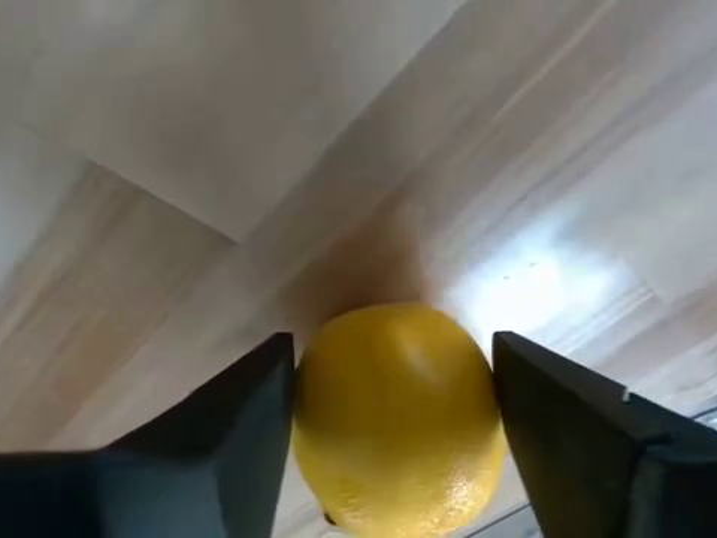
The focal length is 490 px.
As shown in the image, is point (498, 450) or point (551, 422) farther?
point (498, 450)

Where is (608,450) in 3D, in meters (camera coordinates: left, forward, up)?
(-0.034, 0.065, -0.025)

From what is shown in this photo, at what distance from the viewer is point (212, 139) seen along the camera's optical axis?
0.087 meters

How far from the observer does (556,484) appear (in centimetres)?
7.9

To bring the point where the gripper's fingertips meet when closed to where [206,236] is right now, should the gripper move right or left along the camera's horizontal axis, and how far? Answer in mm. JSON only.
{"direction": "left", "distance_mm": 42}

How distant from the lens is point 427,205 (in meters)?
0.111

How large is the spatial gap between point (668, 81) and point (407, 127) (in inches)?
2.31

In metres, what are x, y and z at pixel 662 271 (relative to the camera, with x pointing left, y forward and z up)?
(-0.096, 0.153, -0.001)

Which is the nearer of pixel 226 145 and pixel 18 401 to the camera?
pixel 226 145

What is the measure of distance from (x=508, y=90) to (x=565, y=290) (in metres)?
0.074

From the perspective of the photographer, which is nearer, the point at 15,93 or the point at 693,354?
the point at 15,93

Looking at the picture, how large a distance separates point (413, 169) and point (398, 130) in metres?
0.010

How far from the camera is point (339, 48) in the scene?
0.082 m

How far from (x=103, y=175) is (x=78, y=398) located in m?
0.069

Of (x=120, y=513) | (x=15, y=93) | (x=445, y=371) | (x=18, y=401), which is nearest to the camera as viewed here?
(x=120, y=513)

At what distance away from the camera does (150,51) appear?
75 mm

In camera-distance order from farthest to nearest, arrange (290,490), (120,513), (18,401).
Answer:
(290,490) > (18,401) > (120,513)

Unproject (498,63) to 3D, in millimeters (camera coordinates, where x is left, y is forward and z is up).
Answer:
(-26, 91, 39)

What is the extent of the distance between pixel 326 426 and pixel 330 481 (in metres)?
0.012

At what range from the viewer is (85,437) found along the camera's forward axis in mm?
137

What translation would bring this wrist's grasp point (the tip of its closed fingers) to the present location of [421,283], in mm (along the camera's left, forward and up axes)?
(-7, 19, 15)

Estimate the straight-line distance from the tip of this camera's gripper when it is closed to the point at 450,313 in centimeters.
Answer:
3.6

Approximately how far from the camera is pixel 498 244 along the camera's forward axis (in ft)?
0.411

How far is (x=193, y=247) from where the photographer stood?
10.2cm

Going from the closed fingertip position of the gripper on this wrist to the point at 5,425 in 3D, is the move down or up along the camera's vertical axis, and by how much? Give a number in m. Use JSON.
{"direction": "down", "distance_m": 0.022}

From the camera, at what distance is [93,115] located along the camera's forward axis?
0.261 feet

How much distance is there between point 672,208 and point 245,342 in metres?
0.121
